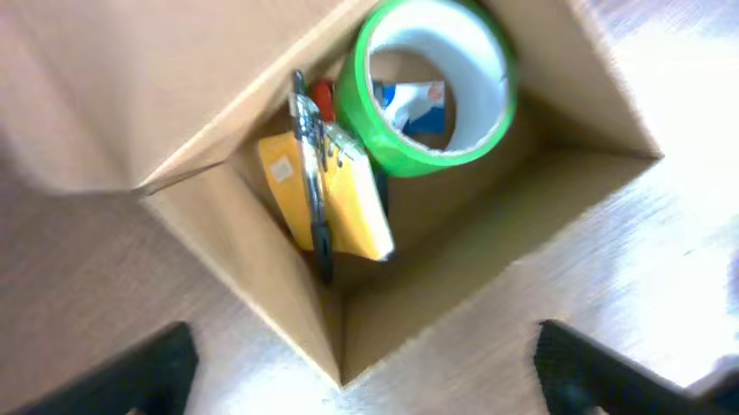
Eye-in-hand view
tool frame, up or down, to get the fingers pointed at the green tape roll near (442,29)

up

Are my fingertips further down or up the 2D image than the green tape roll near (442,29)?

down

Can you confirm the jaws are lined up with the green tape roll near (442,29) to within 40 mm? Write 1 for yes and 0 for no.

0

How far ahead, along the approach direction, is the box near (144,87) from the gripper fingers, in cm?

9.4 cm

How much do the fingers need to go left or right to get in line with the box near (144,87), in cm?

left by 9.6 cm

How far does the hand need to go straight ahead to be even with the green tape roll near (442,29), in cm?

15.6 cm

